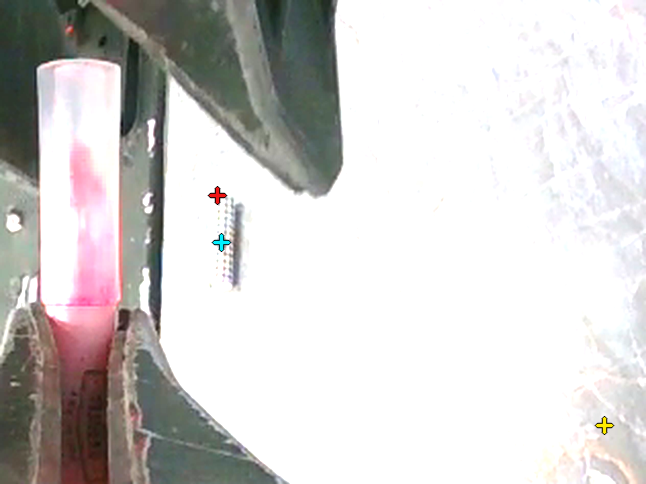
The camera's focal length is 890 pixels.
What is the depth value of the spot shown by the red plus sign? I'd estimate 35.0 cm.
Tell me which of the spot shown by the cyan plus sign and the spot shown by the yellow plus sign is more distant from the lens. The spot shown by the cyan plus sign is the more distant one.
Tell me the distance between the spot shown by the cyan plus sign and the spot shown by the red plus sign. Approximately 2.6 cm.
